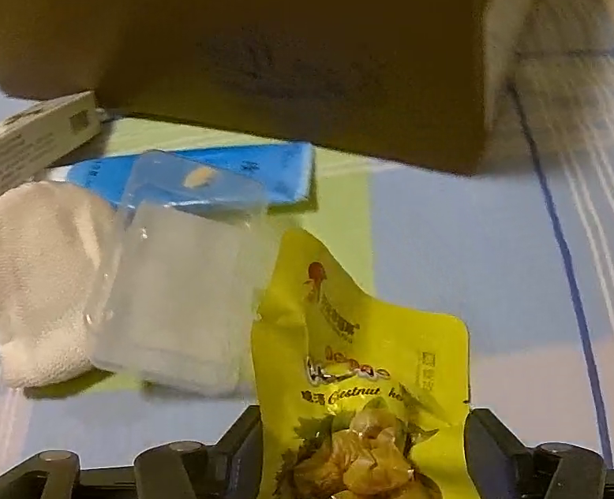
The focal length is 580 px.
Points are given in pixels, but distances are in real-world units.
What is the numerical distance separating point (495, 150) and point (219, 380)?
6.09 inches

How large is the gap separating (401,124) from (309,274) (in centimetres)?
10.8

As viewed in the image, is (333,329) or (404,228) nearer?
(333,329)

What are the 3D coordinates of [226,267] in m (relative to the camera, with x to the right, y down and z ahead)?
(-0.033, 0.007, 0.241)

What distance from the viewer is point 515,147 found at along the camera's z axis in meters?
0.253

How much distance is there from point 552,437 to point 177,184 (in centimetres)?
18.0

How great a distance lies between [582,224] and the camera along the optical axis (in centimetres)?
22.1

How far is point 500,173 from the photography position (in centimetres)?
24.5

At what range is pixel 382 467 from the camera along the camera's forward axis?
0.411 ft

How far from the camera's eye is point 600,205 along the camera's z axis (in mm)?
224

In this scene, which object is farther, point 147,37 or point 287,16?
point 147,37

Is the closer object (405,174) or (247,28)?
(247,28)

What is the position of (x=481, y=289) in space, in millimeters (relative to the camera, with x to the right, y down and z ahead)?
(65, 15, 215)

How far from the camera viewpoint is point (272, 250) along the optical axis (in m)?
0.247

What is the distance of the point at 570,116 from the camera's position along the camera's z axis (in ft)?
0.843

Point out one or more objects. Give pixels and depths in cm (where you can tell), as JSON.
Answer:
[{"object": "yellow chestnut pouch", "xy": [359, 405], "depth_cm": 13.8}, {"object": "white cloth", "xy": [39, 277], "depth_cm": 21.9}, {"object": "clear plastic packet", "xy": [181, 294]}, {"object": "blue packet", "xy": [211, 175], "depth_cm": 25.7}, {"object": "open brown box", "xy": [244, 49], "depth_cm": 24.2}]

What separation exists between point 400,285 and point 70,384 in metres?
0.142

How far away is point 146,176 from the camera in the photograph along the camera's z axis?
0.815 ft
